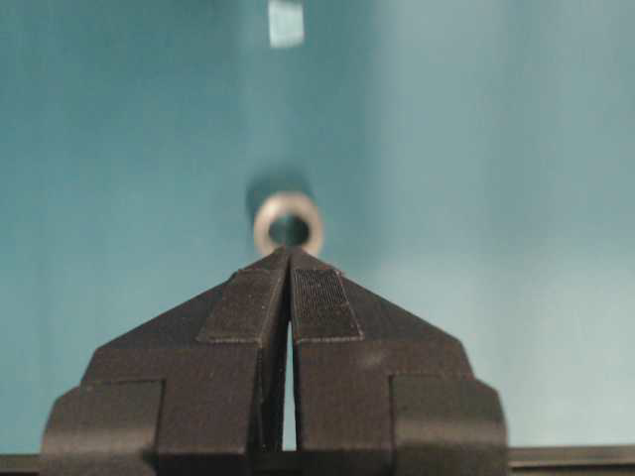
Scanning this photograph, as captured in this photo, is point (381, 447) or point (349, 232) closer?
point (381, 447)

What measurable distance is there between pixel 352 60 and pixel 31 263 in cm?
13.1

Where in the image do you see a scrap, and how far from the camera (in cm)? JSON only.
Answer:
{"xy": [286, 21], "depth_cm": 21.0}

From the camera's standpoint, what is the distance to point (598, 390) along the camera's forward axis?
23.1 centimetres

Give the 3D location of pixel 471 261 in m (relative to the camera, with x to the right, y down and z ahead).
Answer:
(0.059, 0.010, 0.223)

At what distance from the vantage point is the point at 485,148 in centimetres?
21.8

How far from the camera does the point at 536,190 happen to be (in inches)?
8.69

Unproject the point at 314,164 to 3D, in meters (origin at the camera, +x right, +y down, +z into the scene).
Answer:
(0.003, -0.024, 0.217)

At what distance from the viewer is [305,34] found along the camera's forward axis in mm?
211

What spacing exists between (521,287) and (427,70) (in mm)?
83

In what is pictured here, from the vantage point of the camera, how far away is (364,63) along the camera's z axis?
213 mm

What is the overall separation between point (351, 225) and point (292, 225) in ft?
0.071

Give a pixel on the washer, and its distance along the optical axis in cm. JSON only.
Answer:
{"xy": [288, 201], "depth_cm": 21.0}

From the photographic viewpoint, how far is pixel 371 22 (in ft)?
0.692

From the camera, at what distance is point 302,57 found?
0.695 feet

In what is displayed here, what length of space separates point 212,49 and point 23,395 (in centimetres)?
13.9

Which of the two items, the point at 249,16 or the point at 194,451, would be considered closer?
the point at 194,451

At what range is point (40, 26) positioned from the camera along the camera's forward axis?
207 millimetres

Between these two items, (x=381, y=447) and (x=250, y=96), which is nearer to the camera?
(x=381, y=447)
